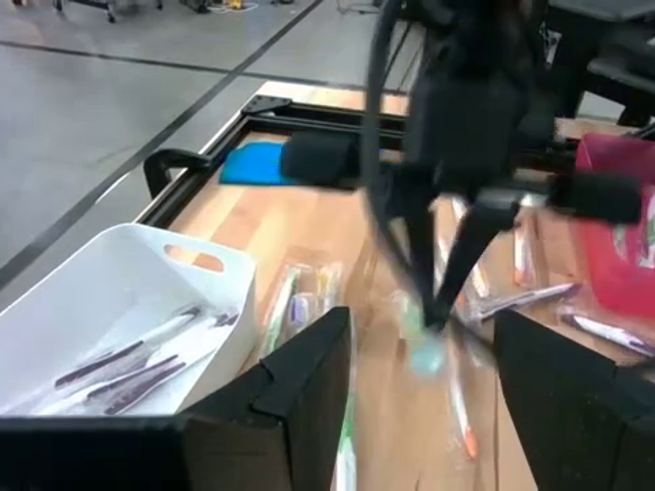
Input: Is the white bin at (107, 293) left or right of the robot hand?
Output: Left
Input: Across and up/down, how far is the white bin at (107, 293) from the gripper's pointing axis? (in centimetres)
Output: Left: 23.4 cm; down: 9.9 cm
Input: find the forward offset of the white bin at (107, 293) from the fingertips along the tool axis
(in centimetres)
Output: 22.3 cm
